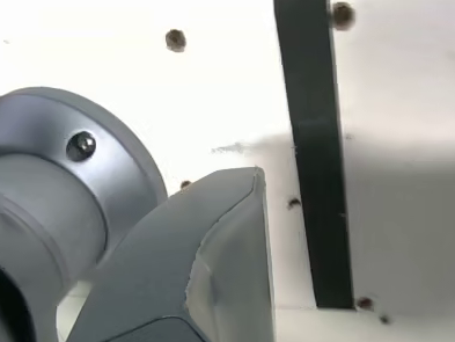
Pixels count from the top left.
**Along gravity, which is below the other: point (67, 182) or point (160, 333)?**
Point (67, 182) is lower.

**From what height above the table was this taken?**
The camera is at 6.8 inches.

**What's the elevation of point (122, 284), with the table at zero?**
Its height is 4.7 inches.

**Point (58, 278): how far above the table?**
Its height is 2.3 inches.

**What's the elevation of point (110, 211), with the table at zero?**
It's 0.8 inches up.

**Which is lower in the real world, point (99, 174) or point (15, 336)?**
Point (99, 174) is lower.

